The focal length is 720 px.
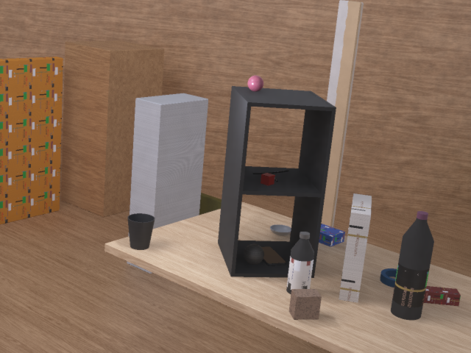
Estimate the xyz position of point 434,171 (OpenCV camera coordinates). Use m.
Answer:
(1.436, -0.035, 5.203)

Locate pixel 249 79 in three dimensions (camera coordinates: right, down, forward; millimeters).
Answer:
(45, -306, 2279)

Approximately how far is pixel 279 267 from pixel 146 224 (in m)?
0.45

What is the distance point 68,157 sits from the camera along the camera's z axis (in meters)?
4.80

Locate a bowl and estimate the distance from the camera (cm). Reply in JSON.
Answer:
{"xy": [280, 229], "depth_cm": 268.6}

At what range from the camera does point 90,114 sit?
4591 millimetres

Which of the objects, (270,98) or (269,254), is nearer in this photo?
(270,98)

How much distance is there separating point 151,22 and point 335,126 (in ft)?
7.08

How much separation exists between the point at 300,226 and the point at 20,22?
368.9 centimetres

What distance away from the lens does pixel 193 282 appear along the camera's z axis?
7.175ft

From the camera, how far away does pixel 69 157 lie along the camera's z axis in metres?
4.80

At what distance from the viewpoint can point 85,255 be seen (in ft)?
13.31

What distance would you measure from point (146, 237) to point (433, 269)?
38.64 inches

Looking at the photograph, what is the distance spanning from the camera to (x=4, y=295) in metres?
3.50

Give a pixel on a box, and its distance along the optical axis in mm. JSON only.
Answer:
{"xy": [355, 248], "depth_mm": 2106}

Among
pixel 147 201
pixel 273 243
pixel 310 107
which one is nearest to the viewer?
pixel 310 107

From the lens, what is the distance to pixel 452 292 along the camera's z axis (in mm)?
2193

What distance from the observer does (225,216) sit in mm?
2383

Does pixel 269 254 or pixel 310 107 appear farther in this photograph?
pixel 269 254
